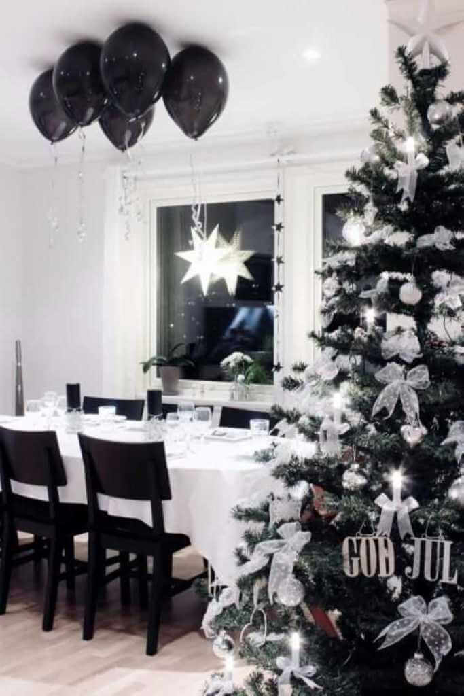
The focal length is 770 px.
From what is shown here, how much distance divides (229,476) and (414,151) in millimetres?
1650

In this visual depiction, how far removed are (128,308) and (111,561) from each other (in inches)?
106

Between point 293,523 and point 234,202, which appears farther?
point 234,202

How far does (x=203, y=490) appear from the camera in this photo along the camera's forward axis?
10.2 ft

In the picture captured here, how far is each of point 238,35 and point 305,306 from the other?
2.15 m

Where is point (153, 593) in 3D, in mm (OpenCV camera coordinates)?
(-314, 977, 3061)

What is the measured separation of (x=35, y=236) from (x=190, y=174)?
5.04 feet

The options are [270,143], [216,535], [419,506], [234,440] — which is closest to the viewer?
[419,506]

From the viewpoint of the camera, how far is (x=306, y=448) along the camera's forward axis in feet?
6.68

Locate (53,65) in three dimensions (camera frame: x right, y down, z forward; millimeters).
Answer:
(-976, -1542, 4203)

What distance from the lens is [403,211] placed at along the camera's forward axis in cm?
183

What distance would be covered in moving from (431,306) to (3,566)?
249 cm

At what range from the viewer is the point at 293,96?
15.4 feet

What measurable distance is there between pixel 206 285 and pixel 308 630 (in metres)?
4.34

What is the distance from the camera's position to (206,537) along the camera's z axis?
3086 mm

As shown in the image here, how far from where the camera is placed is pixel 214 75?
3.72 m

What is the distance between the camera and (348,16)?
11.6ft

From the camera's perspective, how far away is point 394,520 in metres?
1.77

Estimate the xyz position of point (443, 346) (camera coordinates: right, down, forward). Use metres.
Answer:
(0.51, 0.00, 1.85)

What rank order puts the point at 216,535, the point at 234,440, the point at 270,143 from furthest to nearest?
the point at 270,143 → the point at 234,440 → the point at 216,535

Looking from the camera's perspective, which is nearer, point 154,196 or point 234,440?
point 234,440

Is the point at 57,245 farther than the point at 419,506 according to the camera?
Yes

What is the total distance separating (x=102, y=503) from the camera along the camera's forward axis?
129 inches
